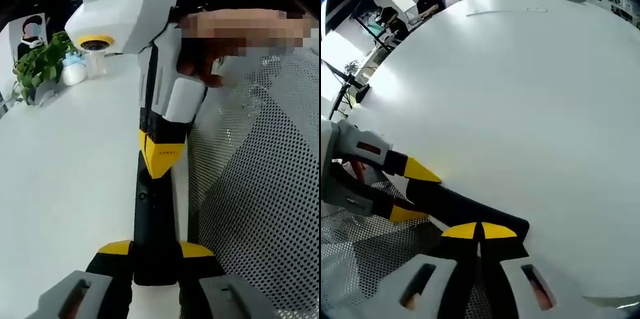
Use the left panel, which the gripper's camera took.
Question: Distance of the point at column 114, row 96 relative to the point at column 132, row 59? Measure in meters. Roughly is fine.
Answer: 0.60 m

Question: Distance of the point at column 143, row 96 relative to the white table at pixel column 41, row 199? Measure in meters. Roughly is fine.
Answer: 0.20 m

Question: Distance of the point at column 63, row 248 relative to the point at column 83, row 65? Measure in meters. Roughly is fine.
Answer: 0.62 m

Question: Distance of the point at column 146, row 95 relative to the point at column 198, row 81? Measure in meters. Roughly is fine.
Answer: 0.06 m

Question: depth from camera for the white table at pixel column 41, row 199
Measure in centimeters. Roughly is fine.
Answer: 15 cm

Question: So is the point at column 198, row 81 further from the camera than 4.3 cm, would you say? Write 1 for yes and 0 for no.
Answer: 1

